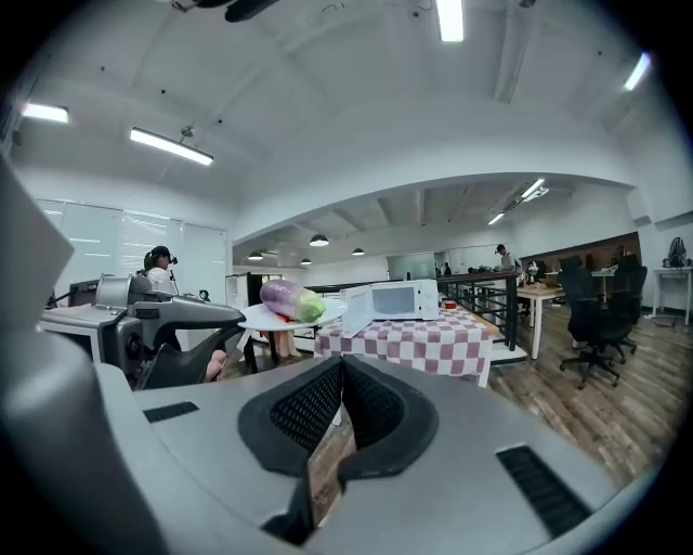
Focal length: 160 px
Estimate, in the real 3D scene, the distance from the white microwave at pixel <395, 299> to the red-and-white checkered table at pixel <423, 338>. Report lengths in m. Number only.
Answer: 0.37
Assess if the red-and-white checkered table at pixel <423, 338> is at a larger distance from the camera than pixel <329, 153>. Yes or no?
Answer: no
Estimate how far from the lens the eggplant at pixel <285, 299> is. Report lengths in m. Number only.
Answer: 0.18
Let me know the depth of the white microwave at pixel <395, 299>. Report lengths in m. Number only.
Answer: 1.06
